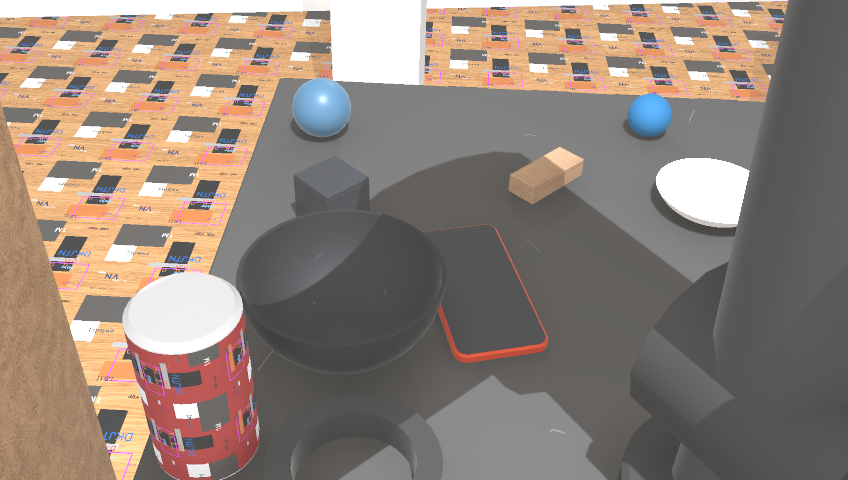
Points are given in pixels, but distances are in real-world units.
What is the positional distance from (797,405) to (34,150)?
7.949 feet

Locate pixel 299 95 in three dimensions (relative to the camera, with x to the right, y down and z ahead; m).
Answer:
(-0.118, -0.137, 0.831)

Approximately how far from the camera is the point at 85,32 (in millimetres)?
3031

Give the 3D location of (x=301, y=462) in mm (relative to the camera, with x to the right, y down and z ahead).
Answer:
(-78, 141, 555)

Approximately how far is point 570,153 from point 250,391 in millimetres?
414

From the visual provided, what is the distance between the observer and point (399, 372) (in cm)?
62.0

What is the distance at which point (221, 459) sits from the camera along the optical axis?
0.53 metres

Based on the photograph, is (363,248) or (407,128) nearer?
(363,248)

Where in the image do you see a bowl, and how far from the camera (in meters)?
(704, 190), 0.802 meters

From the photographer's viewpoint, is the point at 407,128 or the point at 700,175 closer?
the point at 700,175

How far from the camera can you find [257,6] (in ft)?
10.46

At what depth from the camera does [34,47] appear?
2.93 metres

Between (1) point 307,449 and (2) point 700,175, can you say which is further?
(2) point 700,175

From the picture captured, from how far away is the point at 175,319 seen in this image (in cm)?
48.1

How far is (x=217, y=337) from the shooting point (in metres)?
0.47

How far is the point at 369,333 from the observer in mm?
644

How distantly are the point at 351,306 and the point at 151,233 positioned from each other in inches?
64.15

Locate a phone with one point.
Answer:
(484, 297)

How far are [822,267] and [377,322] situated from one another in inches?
14.37
